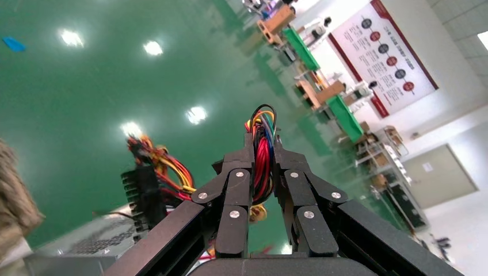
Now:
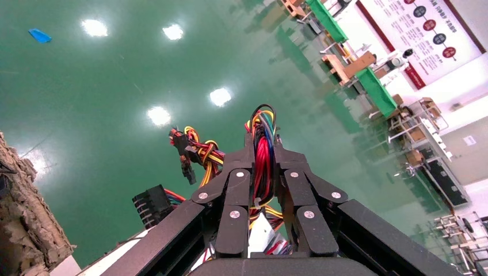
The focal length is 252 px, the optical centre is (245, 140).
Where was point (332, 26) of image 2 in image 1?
[306, 55]
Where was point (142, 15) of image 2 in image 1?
[122, 31]
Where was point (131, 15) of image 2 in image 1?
[111, 30]
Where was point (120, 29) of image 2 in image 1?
[99, 43]
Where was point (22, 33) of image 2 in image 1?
out of view
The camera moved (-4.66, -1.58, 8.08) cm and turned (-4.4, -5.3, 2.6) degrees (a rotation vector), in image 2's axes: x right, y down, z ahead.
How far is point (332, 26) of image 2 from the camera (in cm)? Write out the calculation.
Match in image 1: (306, 55)
Lens distortion: small
With the camera's turn undone = (306, 55) rotated by (4.4, 5.3, -2.6) degrees = (329, 27)
Parallax in x = 329 - 332 = -3 px, too small to triangulate
Depth by eye ≈ 551.8 cm
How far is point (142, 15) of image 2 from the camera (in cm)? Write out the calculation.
Match in image 1: (122, 31)
Lens distortion: small
With the camera's turn undone = (122, 31) rotated by (4.4, 5.3, -2.6) degrees = (141, 18)
Parallax in y = 18 - 15 = 3 px, too small to triangulate
Depth by eye ≈ 192.2 cm
